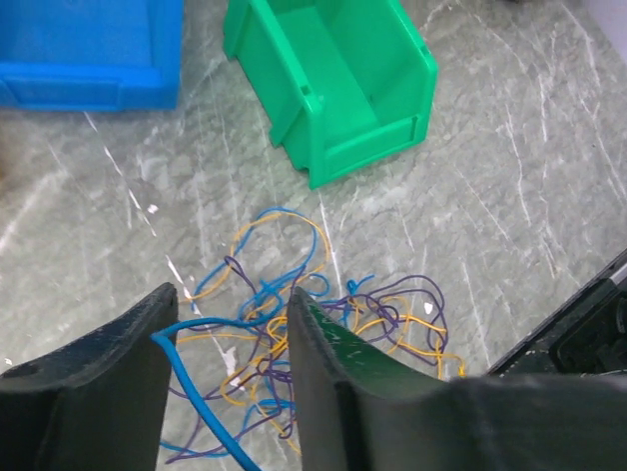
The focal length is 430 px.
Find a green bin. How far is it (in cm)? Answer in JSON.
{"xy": [337, 64], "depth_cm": 40.5}
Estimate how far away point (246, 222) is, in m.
0.347
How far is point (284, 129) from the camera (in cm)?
34.2
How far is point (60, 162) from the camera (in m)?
0.322
